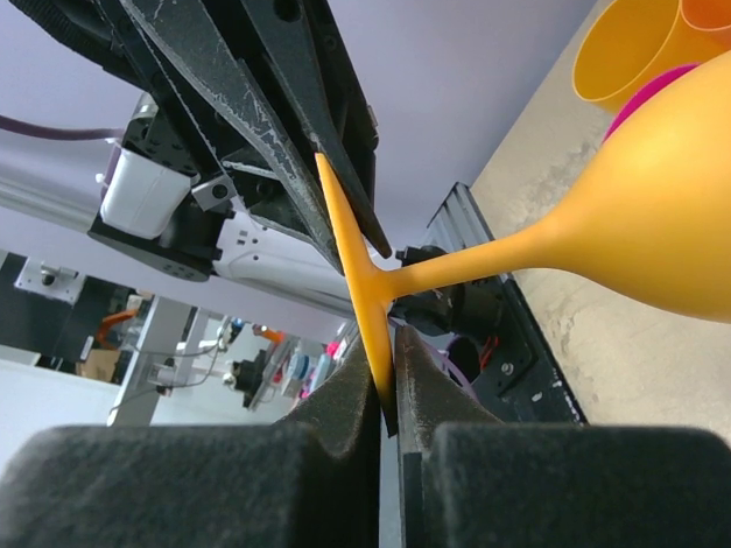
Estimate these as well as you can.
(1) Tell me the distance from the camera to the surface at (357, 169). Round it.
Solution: 19 cm from the camera.
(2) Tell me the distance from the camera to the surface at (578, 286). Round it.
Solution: 51 cm from the camera.
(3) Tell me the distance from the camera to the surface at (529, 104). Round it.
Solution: 72 cm from the camera.
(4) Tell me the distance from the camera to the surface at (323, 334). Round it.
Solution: 119 cm from the camera.
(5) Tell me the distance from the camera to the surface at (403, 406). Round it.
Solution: 9 cm from the camera.
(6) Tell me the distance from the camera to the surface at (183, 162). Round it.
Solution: 33 cm from the camera.
